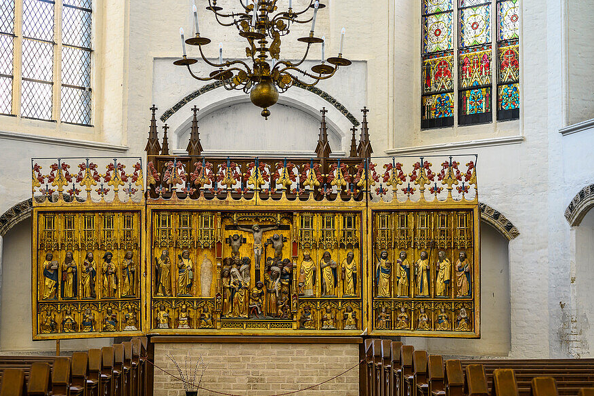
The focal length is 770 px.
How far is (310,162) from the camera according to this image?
1248 centimetres

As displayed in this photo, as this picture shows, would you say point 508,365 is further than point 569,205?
No

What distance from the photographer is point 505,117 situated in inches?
623

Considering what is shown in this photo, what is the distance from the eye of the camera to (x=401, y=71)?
1691 centimetres

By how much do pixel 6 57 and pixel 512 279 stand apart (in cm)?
1085

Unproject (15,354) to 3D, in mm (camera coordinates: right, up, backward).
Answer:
(-5387, -2992, -14635)

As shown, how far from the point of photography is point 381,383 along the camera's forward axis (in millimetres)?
10323

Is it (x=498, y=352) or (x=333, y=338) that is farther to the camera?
(x=498, y=352)

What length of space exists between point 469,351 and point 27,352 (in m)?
8.77

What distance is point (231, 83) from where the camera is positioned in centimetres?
971

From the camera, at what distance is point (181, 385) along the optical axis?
1204cm

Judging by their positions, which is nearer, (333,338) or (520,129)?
(333,338)

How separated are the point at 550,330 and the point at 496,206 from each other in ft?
8.43

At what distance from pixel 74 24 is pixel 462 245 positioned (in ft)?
31.5

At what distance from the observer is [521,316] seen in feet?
48.2

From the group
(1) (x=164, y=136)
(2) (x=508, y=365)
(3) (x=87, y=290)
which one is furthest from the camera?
(1) (x=164, y=136)

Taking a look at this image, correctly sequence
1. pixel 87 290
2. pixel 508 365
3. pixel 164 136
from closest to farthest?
pixel 508 365
pixel 87 290
pixel 164 136

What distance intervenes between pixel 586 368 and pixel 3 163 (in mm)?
10798

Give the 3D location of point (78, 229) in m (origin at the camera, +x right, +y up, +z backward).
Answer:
(-3.43, -0.49, -12.07)

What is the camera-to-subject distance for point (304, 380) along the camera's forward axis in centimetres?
1210

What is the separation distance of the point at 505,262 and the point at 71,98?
9588 mm

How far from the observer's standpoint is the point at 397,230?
1230cm

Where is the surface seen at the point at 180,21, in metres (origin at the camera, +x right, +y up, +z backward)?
(-2.53, 3.84, -16.85)
